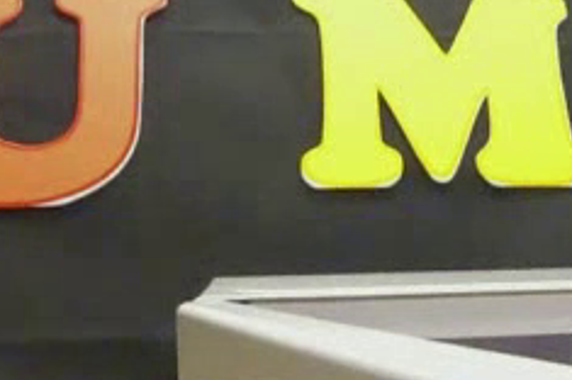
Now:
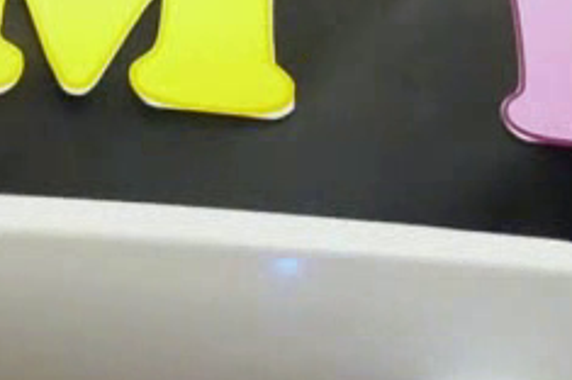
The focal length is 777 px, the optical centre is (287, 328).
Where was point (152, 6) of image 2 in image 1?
[481, 108]
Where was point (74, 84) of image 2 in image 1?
[439, 174]
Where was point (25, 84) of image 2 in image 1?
[405, 177]
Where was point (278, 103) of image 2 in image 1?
out of view
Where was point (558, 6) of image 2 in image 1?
out of view
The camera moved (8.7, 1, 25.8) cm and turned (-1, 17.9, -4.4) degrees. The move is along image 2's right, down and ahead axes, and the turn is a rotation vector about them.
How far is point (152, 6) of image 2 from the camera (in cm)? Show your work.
Same point in image 1: (481, 108)
Lens distortion: too large to triangulate
Depth by eye ≈ 56.1 cm
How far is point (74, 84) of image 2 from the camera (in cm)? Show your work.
Same point in image 1: (439, 174)
Lens distortion: too large to triangulate
Depth by eye ≈ 54.1 cm
